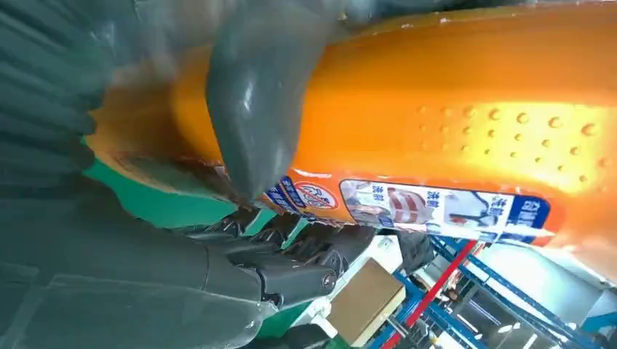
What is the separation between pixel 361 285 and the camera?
3.007 feet

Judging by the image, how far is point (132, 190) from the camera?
0.847 feet

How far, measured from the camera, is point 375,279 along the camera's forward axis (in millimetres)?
915
